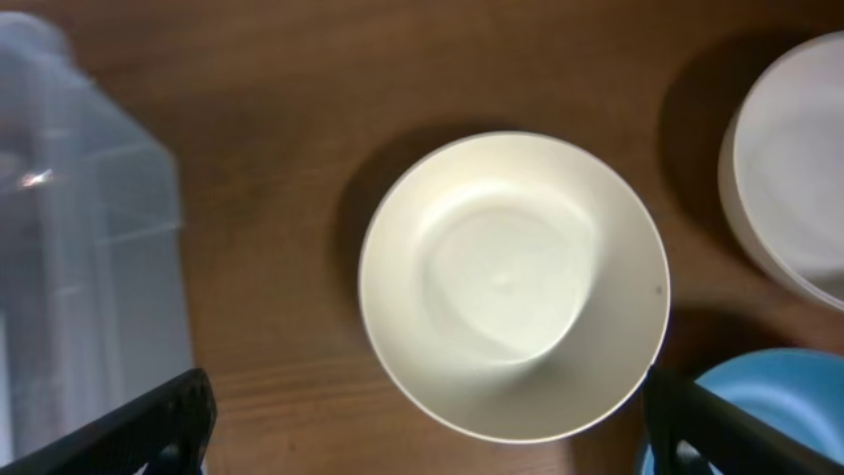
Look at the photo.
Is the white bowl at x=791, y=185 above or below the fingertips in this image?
above
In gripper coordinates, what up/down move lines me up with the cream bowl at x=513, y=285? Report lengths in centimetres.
down: 9.8 centimetres
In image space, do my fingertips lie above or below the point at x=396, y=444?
above
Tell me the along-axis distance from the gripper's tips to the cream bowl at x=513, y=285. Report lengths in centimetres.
20.9 centimetres
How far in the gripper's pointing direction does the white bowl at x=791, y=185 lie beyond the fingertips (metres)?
0.249 metres
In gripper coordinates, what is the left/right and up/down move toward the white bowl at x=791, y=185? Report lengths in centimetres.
right: 29.1 centimetres and down: 3.0 centimetres
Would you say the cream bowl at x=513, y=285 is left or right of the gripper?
right
